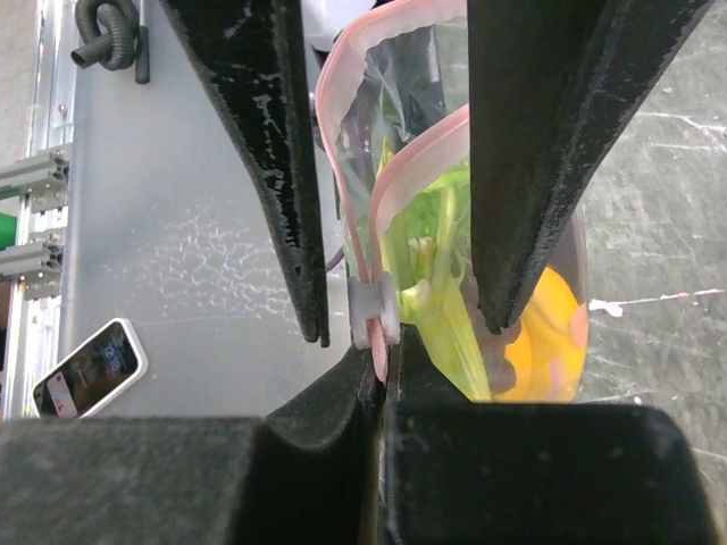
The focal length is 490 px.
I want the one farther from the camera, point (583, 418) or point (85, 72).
Point (85, 72)

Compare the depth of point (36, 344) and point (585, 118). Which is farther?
Point (36, 344)

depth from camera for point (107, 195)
65.9 cm

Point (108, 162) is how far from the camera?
67.0 cm

